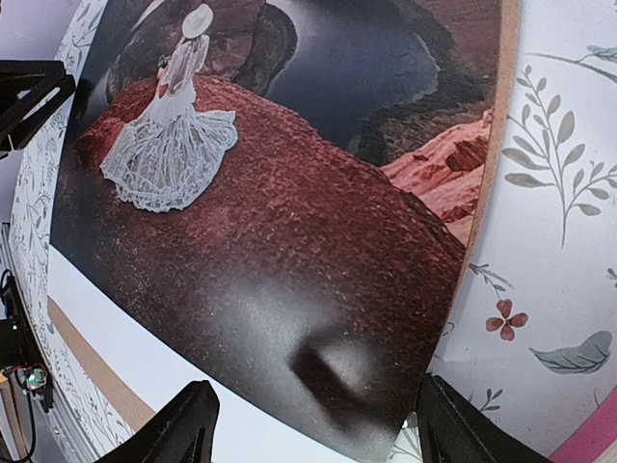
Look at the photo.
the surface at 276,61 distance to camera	4.8 inches.
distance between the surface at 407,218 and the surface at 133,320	6.1 inches.
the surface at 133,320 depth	6.4 inches.
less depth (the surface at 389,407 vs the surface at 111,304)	The surface at 389,407.
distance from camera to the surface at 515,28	3.1 inches.
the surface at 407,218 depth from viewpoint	3.8 inches.
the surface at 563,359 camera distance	2.9 inches.
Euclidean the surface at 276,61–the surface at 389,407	5.3 inches.
